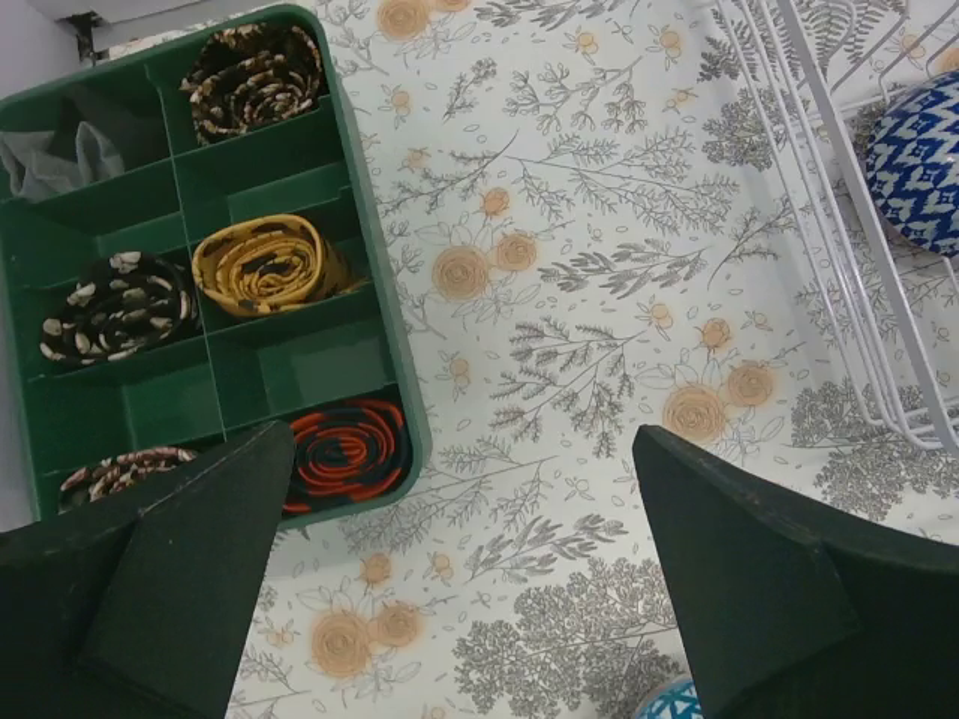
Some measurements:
Seen in this image, does the gripper lie right or left of the blue-patterned bowl near (914, 143)? Format: JSON
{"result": "left"}
Would the rack near (803, 96) be too far away for the gripper fingertips to reach if they can move at most 180 millimetres in a straight line? Format: JSON
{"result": true}
